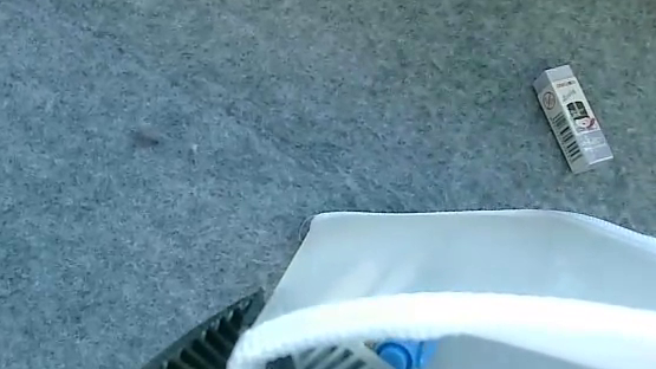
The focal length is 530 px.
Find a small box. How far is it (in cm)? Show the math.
Location: (575, 120)
Endpoints: (548, 68), (593, 165)
Size in the image = sqrt((593 - 548)^2 + (165 - 68)^2) = 107 px
Physical size: about 5.9 cm
Depth = focal length * physical size / size in the image = 530 * 5.9 / 107 = 29.2 cm
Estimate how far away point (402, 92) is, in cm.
30.5
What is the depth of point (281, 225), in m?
0.284
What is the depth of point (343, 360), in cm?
10.8
